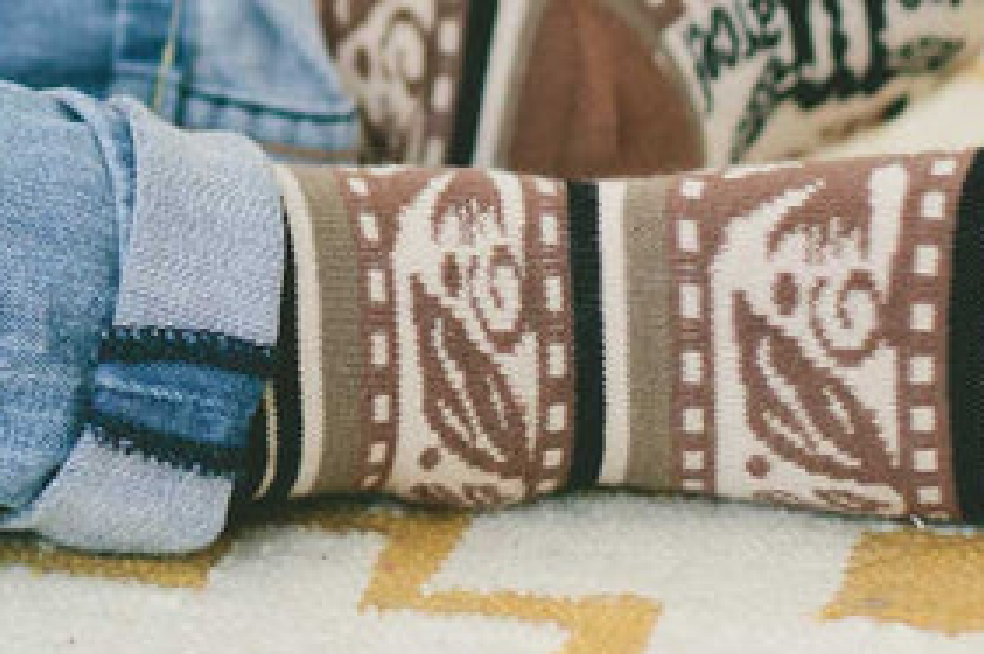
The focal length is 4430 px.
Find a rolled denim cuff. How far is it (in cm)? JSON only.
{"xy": [173, 351], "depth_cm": 110.0}
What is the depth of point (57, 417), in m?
1.10
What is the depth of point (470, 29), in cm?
123.0
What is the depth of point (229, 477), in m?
1.12
